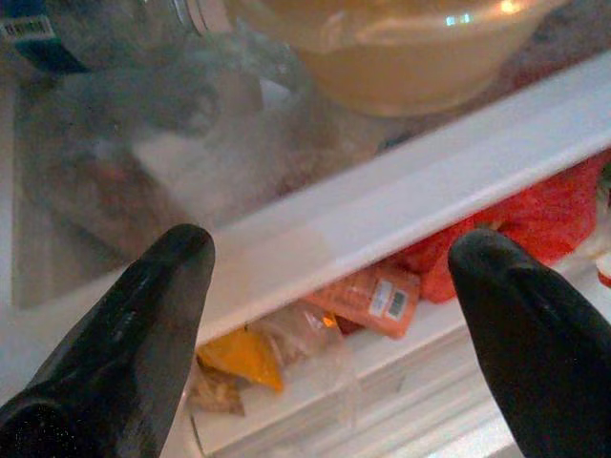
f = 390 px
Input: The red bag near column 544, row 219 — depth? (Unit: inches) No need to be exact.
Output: 11 inches.
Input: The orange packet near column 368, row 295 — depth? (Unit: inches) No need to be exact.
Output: 12 inches.
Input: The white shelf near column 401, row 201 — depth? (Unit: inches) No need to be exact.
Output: 5 inches.
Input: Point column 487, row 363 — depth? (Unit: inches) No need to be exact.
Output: 3 inches.
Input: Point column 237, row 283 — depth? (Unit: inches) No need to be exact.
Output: 5 inches.
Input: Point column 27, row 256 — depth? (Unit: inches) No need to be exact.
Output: 6 inches.
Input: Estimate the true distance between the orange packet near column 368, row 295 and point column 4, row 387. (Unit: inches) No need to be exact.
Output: 9 inches.
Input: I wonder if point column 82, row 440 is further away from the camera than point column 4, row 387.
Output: No.
